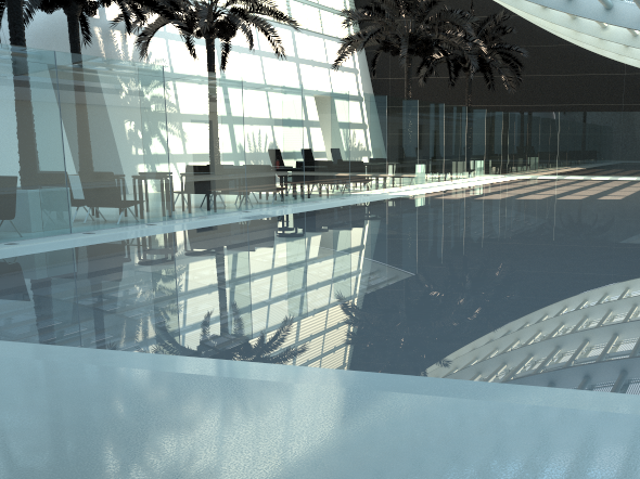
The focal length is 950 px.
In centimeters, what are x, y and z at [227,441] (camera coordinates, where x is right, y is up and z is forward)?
(-44, -95, 444)

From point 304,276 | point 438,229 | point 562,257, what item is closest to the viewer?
point 304,276

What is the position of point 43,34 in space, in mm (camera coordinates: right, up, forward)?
(-6702, 4891, 25135)

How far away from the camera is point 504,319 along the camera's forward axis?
25.5 feet

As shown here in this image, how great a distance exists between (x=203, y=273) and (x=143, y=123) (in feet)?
22.2

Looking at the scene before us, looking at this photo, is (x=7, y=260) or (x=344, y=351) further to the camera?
(x=7, y=260)

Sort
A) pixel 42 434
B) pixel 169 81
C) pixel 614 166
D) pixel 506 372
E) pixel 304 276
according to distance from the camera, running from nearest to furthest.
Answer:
pixel 42 434 < pixel 506 372 < pixel 304 276 < pixel 169 81 < pixel 614 166

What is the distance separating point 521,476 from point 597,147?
3845 cm

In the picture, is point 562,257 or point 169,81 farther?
point 169,81

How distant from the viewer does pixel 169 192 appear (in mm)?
17657

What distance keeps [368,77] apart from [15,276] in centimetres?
3606

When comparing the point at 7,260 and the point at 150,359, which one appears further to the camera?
the point at 7,260

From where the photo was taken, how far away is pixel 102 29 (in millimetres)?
27385

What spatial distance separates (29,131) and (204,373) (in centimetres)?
939

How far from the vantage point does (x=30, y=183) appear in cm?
1436

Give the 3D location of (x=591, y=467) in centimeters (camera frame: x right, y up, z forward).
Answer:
(118, -98, 394)

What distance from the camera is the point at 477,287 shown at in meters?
9.54

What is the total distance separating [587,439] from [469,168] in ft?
106

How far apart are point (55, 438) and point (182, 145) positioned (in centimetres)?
1381

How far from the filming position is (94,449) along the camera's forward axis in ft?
14.3

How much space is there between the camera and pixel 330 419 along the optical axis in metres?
4.76

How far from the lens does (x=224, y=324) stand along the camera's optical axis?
7.69 metres

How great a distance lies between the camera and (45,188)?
48.0 feet
